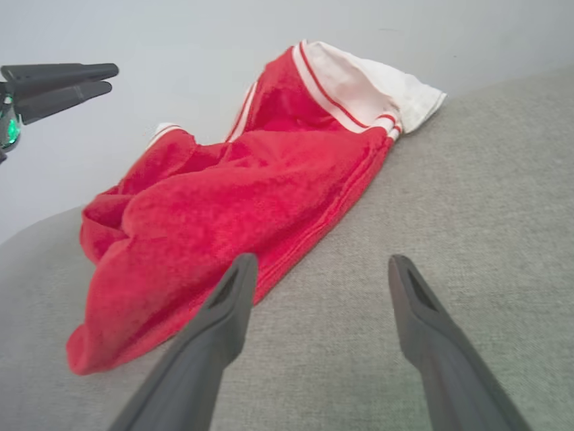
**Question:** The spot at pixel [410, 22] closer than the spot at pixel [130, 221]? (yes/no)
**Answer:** no

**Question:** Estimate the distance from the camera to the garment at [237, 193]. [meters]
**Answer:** 0.216 m

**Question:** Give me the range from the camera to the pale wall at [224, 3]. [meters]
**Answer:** 0.439 m

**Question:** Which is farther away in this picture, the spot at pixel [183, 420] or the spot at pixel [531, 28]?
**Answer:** the spot at pixel [531, 28]

